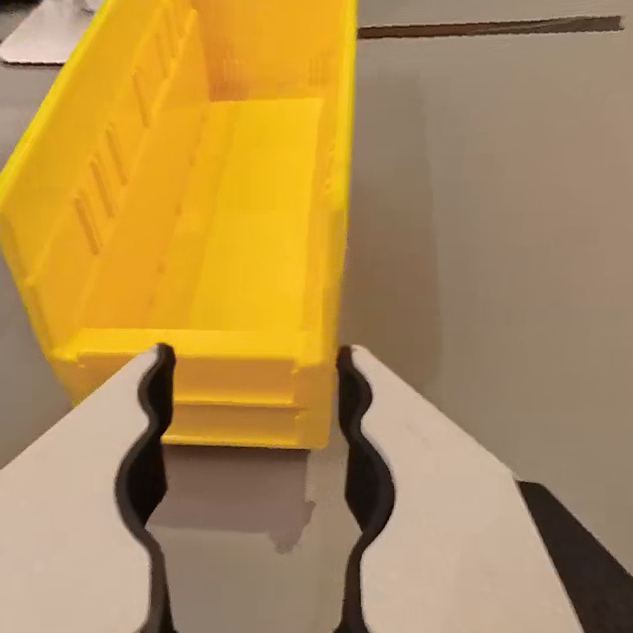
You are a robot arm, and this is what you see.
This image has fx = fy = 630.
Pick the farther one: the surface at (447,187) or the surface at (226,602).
the surface at (447,187)
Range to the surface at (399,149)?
438 millimeters
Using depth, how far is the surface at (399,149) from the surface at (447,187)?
50 millimeters
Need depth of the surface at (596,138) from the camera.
436 millimeters
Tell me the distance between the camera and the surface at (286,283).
340 millimeters
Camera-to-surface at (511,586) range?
74 millimeters
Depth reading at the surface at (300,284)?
337 millimeters
